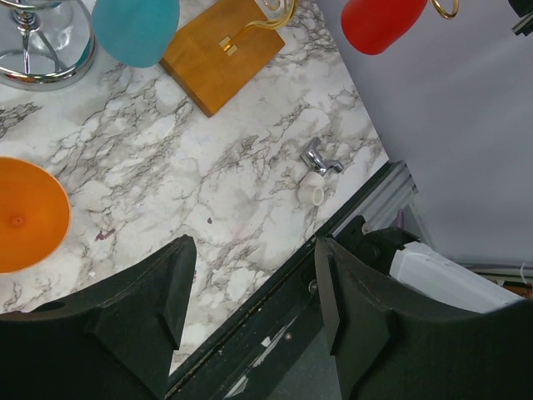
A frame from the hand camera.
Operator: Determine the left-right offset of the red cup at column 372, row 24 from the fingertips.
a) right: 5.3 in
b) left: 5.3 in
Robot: a)
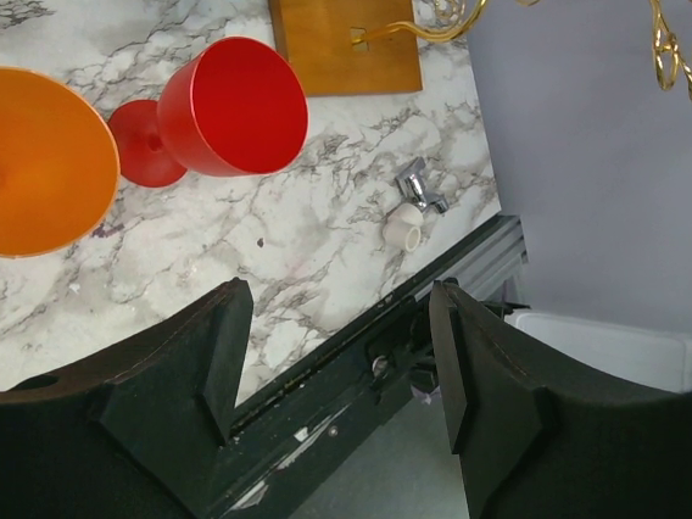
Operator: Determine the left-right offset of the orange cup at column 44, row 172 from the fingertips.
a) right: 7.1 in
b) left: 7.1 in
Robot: b)
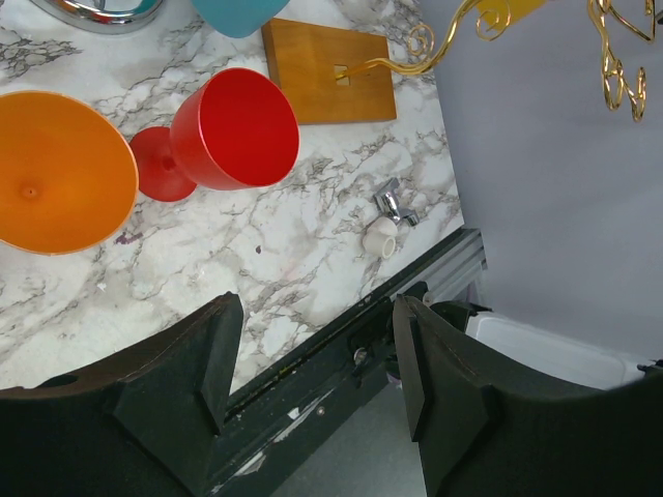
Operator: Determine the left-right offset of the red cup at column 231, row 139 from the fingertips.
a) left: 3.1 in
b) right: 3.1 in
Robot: a)
